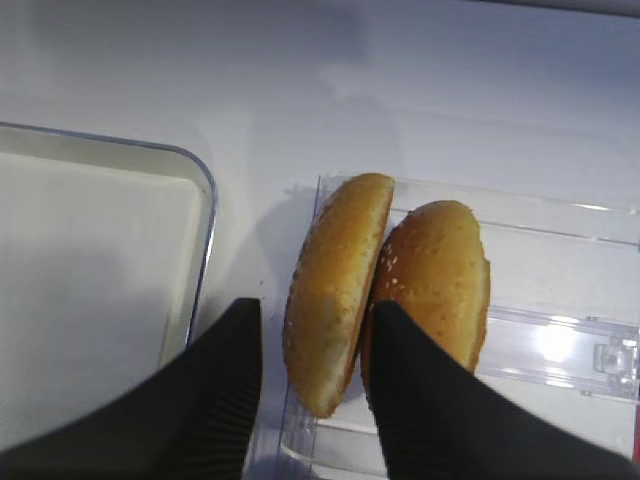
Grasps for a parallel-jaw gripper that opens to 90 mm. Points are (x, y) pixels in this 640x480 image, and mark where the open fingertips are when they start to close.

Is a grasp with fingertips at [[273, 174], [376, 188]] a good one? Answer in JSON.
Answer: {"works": false, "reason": "finger_hits_object"}

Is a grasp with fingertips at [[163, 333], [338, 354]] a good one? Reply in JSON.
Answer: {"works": false, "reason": "finger_hits_object"}

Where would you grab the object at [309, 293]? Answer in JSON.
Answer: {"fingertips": [[270, 268], [395, 300]]}

